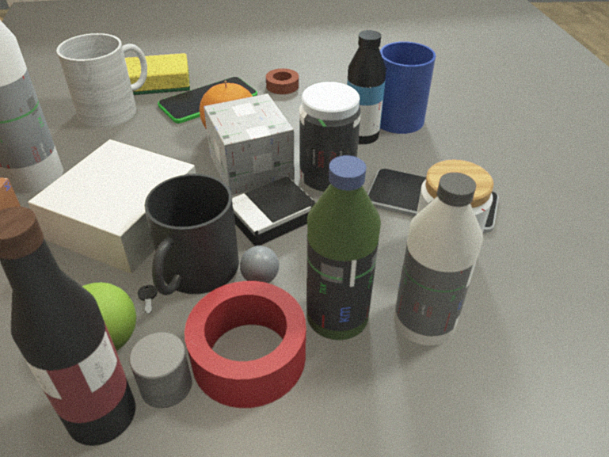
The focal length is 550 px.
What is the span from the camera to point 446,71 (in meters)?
0.979

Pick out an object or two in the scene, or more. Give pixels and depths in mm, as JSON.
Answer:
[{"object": "box", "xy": [106, 204], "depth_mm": 617}, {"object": "bottle", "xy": [62, 333], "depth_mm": 381}, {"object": "mug", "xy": [406, 85], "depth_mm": 778}, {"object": "key", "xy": [147, 296], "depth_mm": 593}]

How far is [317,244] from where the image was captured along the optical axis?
479 mm

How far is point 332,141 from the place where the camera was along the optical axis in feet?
2.192

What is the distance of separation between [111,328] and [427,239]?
29.5cm

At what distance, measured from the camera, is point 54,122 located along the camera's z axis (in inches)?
33.52

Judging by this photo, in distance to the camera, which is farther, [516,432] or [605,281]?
[605,281]

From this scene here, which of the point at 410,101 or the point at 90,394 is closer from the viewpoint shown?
the point at 90,394

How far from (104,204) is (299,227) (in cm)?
22.6

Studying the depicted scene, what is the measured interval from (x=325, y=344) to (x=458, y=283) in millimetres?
147

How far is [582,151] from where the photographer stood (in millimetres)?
800

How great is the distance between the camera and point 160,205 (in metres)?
0.597

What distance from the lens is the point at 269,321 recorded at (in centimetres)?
55.7

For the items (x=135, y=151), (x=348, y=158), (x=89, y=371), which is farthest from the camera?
(x=135, y=151)

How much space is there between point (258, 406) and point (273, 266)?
0.487 ft

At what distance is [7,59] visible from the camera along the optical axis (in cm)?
62.1

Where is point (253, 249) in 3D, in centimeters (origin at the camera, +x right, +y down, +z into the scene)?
(-5.4, 2.2, 59.2)

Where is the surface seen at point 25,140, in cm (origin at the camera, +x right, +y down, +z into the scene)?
(-34.2, -10.8, 68.0)
